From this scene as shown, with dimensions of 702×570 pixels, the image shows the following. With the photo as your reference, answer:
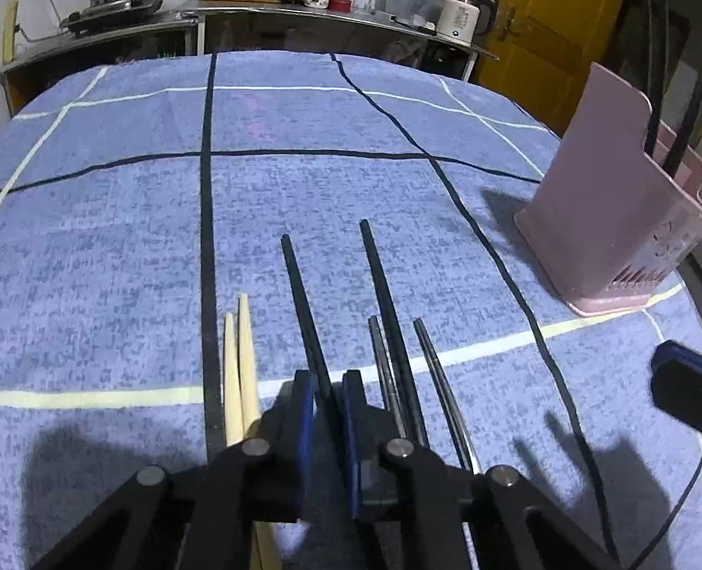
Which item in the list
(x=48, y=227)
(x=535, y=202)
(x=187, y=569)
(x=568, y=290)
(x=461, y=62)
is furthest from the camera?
(x=461, y=62)

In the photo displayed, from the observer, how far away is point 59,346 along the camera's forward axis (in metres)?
0.102

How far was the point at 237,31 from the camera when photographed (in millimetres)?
1012

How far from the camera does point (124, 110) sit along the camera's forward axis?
0.756 feet

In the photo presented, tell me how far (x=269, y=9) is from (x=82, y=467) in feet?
3.786

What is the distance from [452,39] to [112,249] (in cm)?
131.8

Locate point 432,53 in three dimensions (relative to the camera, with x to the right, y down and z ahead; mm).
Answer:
(396, -1060, 1282)

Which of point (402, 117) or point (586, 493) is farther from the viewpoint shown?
point (402, 117)

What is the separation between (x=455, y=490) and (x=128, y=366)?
11.9 centimetres

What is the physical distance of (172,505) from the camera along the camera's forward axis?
0.056 m

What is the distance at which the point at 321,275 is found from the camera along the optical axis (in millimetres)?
159

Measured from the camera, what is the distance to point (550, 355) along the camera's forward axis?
159 millimetres

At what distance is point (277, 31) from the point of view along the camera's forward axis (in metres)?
1.084

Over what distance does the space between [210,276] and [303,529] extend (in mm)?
111

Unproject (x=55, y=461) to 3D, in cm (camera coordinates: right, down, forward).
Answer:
(-10.4, 6.4, 7.5)

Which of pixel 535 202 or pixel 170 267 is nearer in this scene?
pixel 170 267

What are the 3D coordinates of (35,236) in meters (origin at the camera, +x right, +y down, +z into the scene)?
(-0.174, -0.029, 0.129)

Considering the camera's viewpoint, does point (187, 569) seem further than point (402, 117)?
No

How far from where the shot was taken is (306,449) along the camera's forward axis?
0.262 feet

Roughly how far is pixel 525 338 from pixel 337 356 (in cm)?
10.2

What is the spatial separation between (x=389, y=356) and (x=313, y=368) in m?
0.033

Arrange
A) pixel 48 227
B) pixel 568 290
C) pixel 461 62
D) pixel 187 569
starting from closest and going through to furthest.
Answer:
pixel 187 569 → pixel 48 227 → pixel 568 290 → pixel 461 62

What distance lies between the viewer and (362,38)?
120.8 centimetres
